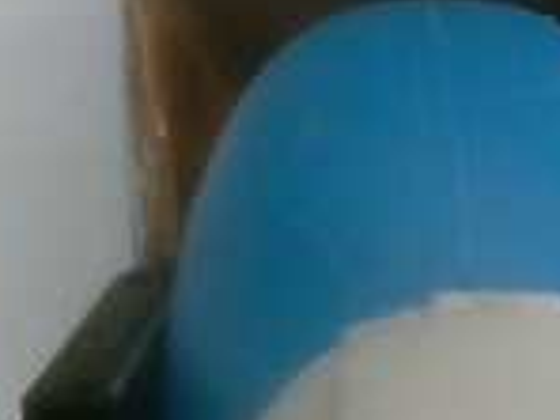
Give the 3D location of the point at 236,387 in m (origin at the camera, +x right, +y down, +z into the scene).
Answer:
(-0.004, 0.016, 0.074)

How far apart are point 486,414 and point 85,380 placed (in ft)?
0.12

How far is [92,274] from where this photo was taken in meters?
0.30

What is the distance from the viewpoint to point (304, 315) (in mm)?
72

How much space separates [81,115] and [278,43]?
16.2cm

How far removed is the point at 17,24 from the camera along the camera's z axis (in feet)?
1.03

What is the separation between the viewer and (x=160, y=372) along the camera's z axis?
0.273 feet

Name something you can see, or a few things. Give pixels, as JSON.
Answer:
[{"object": "blue bottle", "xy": [448, 213]}]

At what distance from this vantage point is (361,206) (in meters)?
0.08

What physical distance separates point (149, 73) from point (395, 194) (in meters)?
0.06

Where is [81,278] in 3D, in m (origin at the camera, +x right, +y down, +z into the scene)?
(-0.070, 0.025, 0.298)

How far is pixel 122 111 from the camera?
30.4cm

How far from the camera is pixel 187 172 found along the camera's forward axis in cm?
13.8

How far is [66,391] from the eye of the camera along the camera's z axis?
0.240 ft
